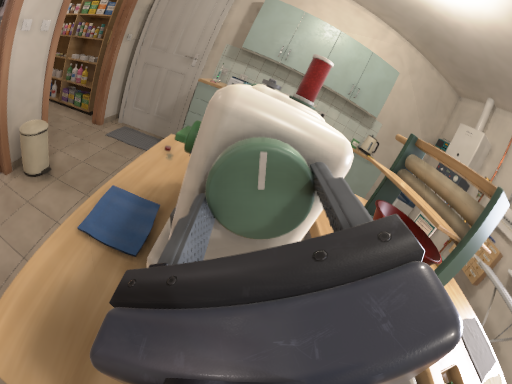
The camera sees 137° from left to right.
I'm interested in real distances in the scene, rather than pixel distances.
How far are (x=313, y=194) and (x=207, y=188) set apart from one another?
7.1cm

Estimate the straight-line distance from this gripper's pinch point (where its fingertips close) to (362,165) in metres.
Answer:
2.259

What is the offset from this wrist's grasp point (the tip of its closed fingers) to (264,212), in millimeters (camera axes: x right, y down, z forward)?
(2, 16, -8)

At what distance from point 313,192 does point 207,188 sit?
0.071 metres

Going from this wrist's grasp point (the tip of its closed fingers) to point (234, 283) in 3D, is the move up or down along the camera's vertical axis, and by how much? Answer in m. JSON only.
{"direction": "down", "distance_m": 0.029}

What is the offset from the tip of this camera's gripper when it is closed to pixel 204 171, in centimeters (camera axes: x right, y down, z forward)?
(-4.2, -1.4, 0.1)

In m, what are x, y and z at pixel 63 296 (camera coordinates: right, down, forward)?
(-0.233, 0.126, 0.163)

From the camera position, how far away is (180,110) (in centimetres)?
223.5

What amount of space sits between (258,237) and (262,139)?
0.072 metres

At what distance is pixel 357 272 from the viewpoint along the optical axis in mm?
49

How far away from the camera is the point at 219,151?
0.487 feet

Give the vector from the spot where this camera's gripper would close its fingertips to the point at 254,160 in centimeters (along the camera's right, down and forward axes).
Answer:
(-0.4, -1.8, -2.7)

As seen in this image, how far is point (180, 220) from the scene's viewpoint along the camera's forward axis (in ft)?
0.427

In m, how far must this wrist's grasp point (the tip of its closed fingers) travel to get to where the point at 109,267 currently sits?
0.241

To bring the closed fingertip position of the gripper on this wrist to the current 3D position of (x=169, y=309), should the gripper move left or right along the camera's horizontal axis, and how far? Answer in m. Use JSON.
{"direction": "left", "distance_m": 0.031}

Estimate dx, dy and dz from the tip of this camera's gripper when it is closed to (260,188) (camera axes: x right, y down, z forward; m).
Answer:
(-0.001, -0.001, -0.018)

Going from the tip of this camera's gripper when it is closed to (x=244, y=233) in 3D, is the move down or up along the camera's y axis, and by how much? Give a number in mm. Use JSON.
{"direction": "down", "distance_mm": 32}

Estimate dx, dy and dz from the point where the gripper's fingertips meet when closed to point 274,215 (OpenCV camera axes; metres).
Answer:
(0.009, 0.018, -0.007)

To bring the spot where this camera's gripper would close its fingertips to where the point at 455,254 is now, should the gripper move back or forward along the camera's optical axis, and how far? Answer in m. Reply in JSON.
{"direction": "forward", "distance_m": 0.116}

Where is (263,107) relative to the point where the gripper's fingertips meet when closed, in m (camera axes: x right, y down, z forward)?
(0.002, -0.056, -0.018)
